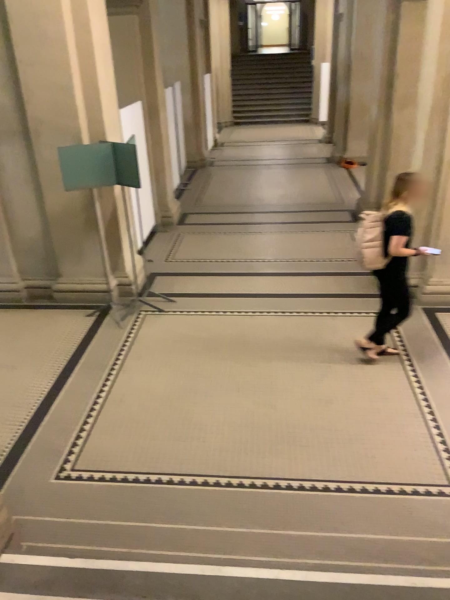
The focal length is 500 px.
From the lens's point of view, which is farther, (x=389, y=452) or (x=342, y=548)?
(x=389, y=452)

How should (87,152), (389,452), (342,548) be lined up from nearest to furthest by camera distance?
(342,548), (389,452), (87,152)

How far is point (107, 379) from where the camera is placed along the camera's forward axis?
4.38 meters

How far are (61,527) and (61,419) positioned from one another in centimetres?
104

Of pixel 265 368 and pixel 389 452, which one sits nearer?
pixel 389 452

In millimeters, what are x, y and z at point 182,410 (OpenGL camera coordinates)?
(-330, -934, -3998)

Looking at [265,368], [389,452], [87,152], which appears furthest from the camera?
[87,152]

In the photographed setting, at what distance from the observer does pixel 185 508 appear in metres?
3.13

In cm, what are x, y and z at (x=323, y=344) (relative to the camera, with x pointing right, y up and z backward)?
(95, -49, -476)

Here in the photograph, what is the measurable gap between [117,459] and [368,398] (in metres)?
2.00

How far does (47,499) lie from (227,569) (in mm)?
1321

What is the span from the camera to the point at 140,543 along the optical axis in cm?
290

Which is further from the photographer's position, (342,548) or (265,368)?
(265,368)

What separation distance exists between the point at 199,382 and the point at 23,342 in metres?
1.89

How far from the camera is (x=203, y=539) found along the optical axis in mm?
2918

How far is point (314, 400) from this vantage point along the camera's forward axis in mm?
4023

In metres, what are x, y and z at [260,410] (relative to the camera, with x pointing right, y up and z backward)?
(0.29, -0.92, -3.95)

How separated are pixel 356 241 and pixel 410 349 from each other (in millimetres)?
1272

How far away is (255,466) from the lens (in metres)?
3.41

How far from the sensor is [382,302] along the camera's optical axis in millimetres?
4309

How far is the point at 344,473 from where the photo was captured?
130 inches

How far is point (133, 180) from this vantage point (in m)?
4.88

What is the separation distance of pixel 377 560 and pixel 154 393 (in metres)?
2.13
